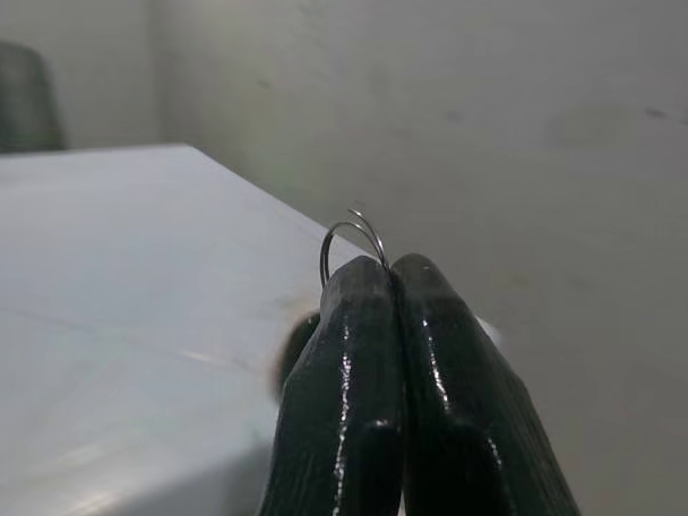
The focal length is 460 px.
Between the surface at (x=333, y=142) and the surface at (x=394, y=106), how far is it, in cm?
17.1 centimeters.
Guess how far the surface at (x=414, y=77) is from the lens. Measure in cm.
76.9 centimeters.
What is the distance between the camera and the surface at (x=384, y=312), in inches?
2.8 inches.
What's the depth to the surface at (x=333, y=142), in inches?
36.3 inches.
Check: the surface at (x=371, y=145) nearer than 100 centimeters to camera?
Yes.
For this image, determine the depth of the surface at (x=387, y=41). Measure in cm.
78.2 centimeters.
